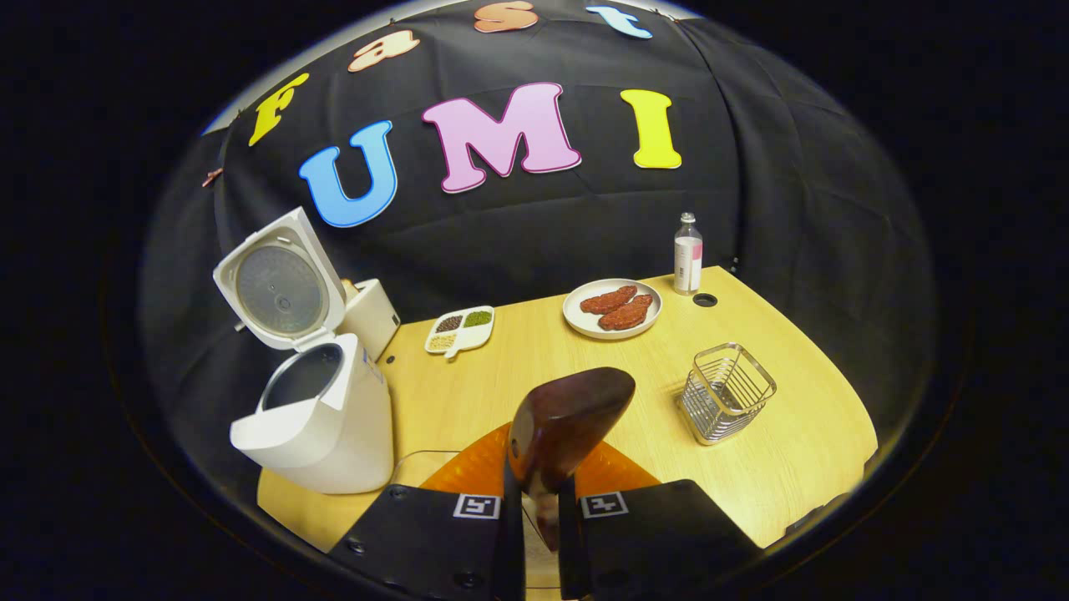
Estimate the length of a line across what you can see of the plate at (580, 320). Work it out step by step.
Physical span ≈ 20.3 cm
Edges: (563, 308), (660, 308)
Apparent span = 660 − 563 = 97 px
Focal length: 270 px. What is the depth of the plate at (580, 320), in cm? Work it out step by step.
Distance = focal length × physical span / apparent span = 270 × 20.3 / 97 = 56.5 cm
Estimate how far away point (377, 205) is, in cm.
56.5
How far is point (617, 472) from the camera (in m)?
0.082
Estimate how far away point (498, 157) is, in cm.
55.6
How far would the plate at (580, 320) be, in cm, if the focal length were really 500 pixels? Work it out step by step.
Distance = focal length × physical span / apparent span = 500 × 20.3 / 97 = 104.6 cm
